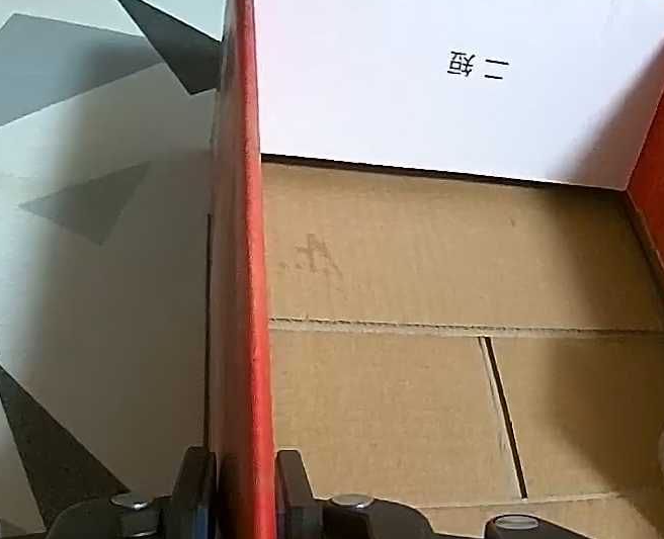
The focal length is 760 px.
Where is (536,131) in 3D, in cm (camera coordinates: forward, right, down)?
(34.2, 9.6, -6.3)

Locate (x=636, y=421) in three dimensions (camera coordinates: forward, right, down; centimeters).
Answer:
(27.6, 11.9, 5.8)

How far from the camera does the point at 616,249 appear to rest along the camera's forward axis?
34.3 centimetres

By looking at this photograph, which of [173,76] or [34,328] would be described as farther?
[173,76]

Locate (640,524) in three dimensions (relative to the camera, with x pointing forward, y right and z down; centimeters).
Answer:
(24.0, 10.9, 8.7)

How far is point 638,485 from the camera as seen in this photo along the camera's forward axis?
25.6cm

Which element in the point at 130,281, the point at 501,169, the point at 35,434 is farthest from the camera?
the point at 501,169

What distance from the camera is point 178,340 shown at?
266 mm

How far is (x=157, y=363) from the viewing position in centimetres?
25.6

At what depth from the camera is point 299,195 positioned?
1.094ft

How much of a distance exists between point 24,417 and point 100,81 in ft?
0.652

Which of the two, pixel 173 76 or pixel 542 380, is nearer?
pixel 542 380

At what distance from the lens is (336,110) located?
0.328 m

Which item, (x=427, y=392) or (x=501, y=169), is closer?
(x=427, y=392)

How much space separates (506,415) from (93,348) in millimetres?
150

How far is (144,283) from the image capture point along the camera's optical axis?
280 mm

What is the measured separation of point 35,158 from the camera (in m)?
0.319

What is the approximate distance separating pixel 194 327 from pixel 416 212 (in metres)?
0.119

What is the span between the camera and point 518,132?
342mm

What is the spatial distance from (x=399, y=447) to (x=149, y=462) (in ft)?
0.276

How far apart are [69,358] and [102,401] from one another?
0.022 metres

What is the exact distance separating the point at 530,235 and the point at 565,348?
6.4 cm

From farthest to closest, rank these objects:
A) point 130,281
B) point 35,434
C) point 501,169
point 501,169 → point 130,281 → point 35,434
